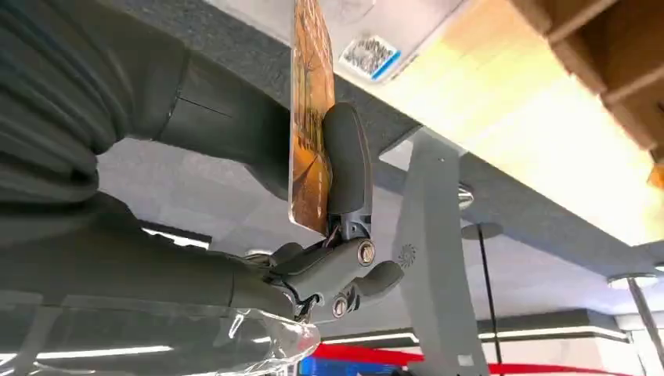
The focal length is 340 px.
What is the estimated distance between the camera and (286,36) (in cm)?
16.3

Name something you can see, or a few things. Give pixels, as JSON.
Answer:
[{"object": "orange-printed card", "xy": [312, 117]}, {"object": "sensor", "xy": [372, 55]}]

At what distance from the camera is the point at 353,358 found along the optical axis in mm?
1178

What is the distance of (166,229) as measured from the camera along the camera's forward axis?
2.44 meters

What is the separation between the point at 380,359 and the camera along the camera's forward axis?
3.981 ft

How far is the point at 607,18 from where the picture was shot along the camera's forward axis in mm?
108
